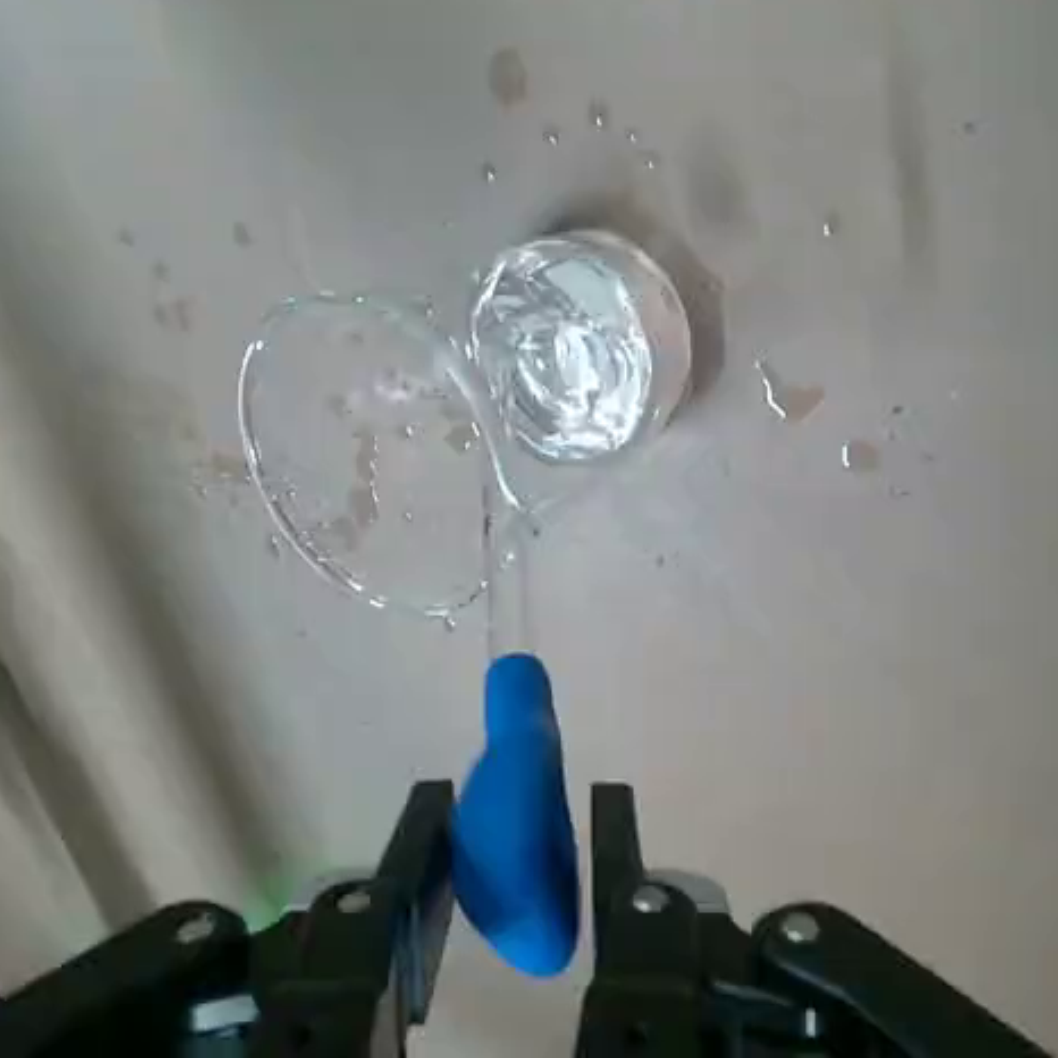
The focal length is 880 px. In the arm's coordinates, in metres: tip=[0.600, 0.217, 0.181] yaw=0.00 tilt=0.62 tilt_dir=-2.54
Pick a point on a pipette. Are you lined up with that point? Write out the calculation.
Pipette: at (516, 798)
Spot straight below the gripper: (822, 473)
Offset right in the image: about 0.005 m (measured in the arm's xy plane; from this camera angle, the point appears left of the landing spot)
Offset up in the image: about 0.017 m (measured in the arm's xy plane; from this camera angle, the point appears below the landing spot)
Image right, in the arm's axes = (cos(yaw), sin(yaw)) = (cos(0.00), sin(0.00)) = (1.000, 0.000)
Image up, in the arm's axes = (-sin(yaw), cos(yaw)) = (0.000, 1.000)
Move = offset right * image right + offset up * image up = 0.005 * (1.000, 0.000) + 0.017 * (0.000, 1.000) = (0.005, 0.017) m
Target = tip + move = (0.600, 0.217) + (0.005, 0.017) = (0.605, 0.234) m
Length of the move = sqrt(0.005^2 + 0.017^2) = 0.018 m
Lined up (within 0.02 m)? 0.018 < 0.02, so yes
